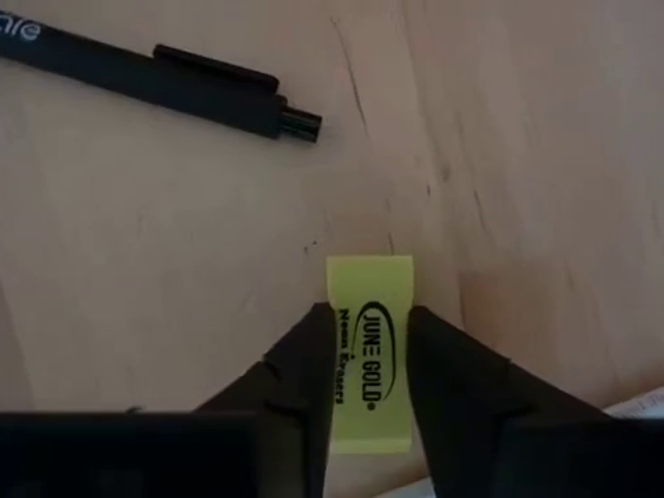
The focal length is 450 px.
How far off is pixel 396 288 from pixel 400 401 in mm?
26

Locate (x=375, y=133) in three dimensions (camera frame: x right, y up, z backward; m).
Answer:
(0.010, 0.026, -0.100)

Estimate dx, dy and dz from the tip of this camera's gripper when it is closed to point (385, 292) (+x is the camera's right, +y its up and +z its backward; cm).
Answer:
(0.0, 1.0, 1.2)

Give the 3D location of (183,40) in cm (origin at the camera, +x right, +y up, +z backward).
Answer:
(-3.2, 4.5, -9.8)

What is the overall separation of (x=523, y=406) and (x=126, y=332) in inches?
3.35

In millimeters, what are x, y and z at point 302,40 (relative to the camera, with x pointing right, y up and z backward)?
(-7, 45, -98)

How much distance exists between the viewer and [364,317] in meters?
0.098

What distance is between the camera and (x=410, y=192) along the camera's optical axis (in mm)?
101

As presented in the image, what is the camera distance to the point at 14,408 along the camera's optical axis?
4.12 inches

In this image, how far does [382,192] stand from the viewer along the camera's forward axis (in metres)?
0.101

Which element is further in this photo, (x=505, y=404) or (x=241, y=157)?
(x=241, y=157)

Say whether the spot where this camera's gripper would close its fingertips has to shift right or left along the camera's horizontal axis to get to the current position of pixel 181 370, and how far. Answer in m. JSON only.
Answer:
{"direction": "left", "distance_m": 0.046}

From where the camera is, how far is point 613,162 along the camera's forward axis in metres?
0.100

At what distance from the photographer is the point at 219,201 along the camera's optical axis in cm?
10.1

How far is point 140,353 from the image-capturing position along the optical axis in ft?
0.340

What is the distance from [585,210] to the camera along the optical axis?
0.101 metres

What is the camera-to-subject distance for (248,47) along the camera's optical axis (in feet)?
0.322

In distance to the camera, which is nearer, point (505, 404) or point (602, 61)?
point (505, 404)

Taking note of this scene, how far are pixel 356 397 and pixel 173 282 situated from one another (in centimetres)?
4.9

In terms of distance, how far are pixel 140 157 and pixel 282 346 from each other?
54 millimetres

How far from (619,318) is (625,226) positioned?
22mm

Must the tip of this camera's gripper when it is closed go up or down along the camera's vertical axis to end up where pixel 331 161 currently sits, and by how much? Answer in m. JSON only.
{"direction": "up", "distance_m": 0.040}

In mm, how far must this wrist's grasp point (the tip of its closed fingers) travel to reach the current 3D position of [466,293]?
23

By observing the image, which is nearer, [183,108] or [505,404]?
[505,404]

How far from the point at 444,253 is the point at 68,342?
0.292 feet
